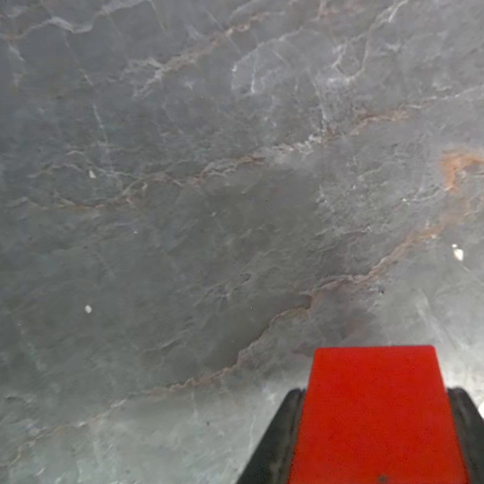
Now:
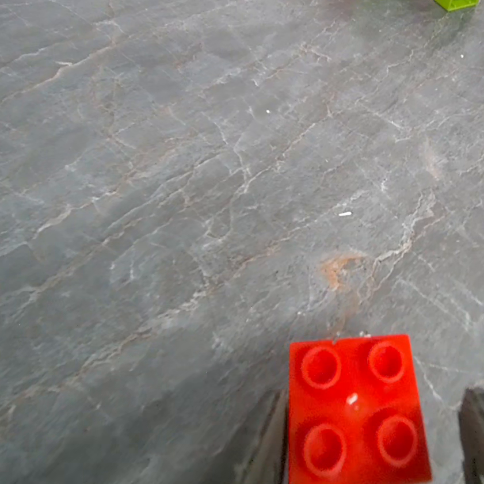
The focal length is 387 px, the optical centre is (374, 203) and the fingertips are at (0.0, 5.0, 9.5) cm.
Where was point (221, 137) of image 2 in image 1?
out of view
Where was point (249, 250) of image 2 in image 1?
[375, 105]
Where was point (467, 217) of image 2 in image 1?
out of view
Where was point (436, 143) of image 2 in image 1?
out of view
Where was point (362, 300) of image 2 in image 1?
[470, 212]
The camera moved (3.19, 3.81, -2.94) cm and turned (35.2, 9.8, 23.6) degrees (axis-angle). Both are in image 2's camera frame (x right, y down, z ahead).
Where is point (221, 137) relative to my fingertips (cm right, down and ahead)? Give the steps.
Match in image 1: out of view, so can't triangulate
Estimated depth ≈ 18.7 cm
Right of the camera ≈ -7.4 cm
Down from the camera ≈ -3.0 cm
Offset = (right, down, depth) - fingertips = (-7.4, -3.0, 18.7) - (0.0, 5.0, 9.5) = (-7.4, -8.0, 9.2) cm
Is that point where the fingertips would close? no
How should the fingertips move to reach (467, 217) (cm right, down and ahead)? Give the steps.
Match in image 1: out of view, so can't triangulate
Estimated depth ≈ 18.0 cm
Right of the camera = (x - centre x) * depth / focal length = (467 - 374) * 18.0 / 387 = 4.3 cm
Down from the camera = (y - centre y) * depth / focal length = (217 - 203) * 18.0 / 387 = 0.7 cm
Offset = (right, down, depth) - fingertips = (4.3, 0.7, 18.0) - (0.0, 5.0, 9.5) = (4.3, -4.3, 8.5) cm
Is that point where the fingertips would close? no
